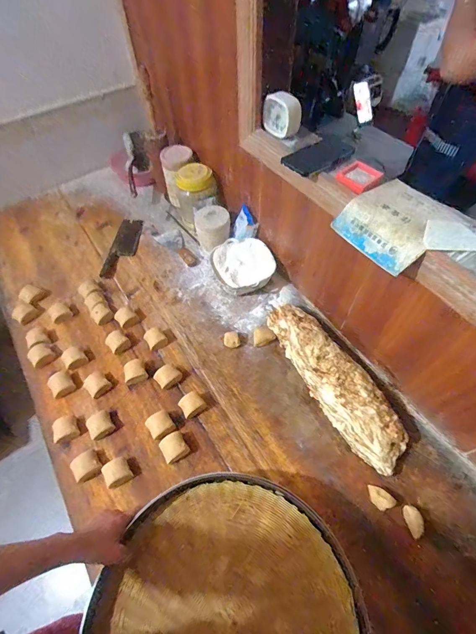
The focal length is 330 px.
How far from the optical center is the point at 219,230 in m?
1.07

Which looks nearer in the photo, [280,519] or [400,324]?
[280,519]

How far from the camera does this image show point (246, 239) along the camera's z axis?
1.03 m

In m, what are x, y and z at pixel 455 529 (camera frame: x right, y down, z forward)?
(0.446, 0.436, 0.674)

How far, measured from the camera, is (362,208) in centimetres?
62.5

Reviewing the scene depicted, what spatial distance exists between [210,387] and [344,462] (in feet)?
1.20

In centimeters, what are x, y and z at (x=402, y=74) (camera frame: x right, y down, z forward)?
(78.6, -116.3, 157.4)

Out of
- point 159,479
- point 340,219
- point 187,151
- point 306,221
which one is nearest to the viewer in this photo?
point 340,219

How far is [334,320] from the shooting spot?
0.94 meters

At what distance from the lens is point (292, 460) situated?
0.77 m

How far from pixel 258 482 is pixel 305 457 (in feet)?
0.50

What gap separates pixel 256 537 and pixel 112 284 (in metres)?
0.81

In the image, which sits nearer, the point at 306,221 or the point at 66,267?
the point at 306,221

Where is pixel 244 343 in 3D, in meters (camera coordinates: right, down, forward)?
(0.018, 0.074, 0.927)

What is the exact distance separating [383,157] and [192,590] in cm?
156.7

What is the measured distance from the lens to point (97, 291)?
1043mm

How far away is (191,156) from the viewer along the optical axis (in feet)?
3.62

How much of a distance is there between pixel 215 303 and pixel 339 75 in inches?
40.09

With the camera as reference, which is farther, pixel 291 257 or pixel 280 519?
pixel 291 257

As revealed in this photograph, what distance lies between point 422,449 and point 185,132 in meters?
1.13

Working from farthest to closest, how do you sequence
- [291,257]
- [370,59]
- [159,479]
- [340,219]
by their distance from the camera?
[370,59], [291,257], [159,479], [340,219]

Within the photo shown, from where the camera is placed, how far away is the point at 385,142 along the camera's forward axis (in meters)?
1.39

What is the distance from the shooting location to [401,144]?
1.41 meters
